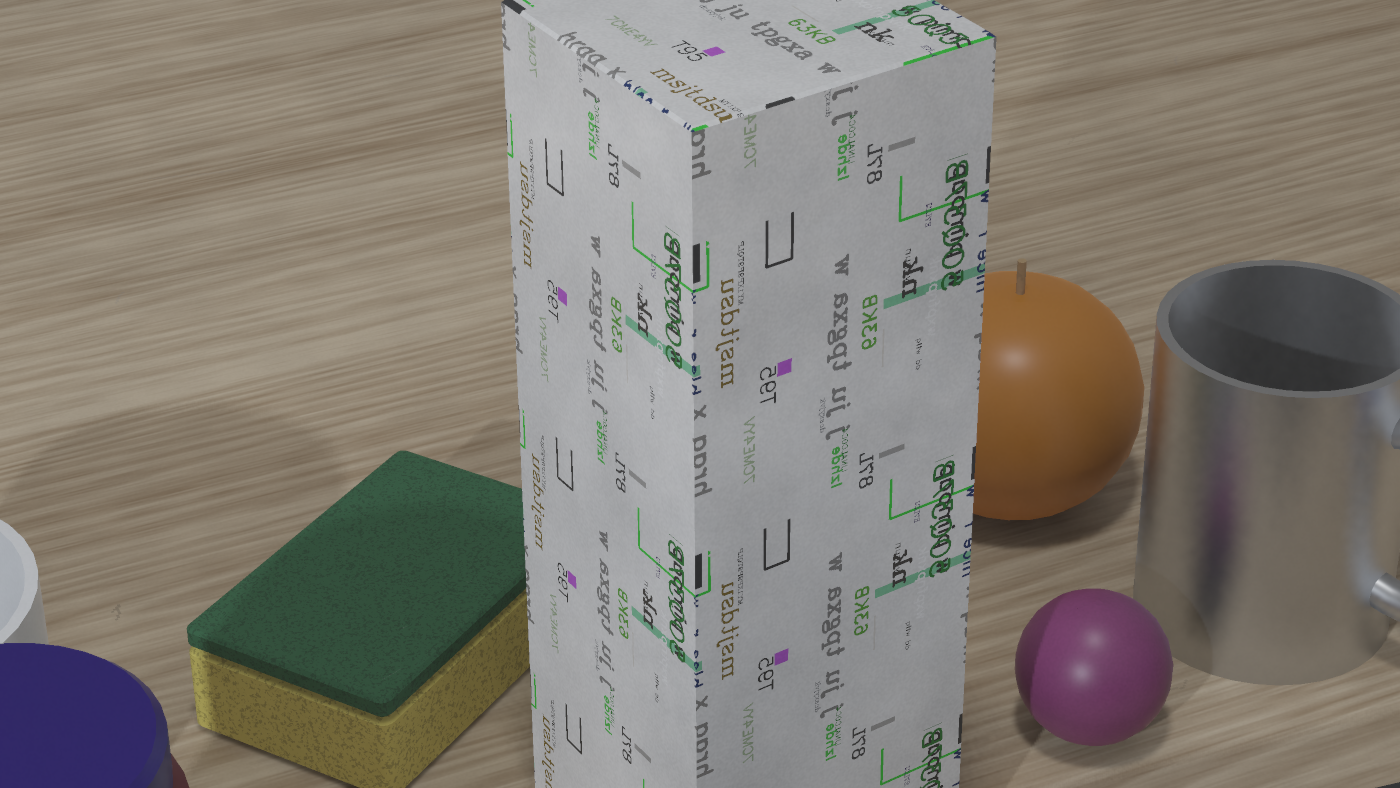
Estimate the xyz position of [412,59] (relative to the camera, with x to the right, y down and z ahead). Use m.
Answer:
(-0.105, -0.122, 1.130)

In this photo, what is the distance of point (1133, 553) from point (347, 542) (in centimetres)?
21.9

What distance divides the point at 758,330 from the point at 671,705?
9.8cm

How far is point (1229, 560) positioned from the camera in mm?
796

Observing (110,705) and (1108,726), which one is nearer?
(110,705)

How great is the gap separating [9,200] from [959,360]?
47.1 centimetres

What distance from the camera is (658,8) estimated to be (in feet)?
2.118

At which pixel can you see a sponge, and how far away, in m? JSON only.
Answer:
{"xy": [373, 626], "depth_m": 0.782}

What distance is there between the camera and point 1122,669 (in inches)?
30.20

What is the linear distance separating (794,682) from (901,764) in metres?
0.049

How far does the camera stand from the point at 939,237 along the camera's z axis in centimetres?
65.2

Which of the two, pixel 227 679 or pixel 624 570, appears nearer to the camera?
pixel 624 570

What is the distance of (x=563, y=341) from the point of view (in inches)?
26.56

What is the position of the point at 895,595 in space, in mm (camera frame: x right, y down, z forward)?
(44, 45, 695)

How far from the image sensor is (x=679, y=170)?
0.608 meters

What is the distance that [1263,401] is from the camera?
0.768 meters

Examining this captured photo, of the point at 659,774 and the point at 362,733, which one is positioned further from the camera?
the point at 362,733

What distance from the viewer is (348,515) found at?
824 millimetres
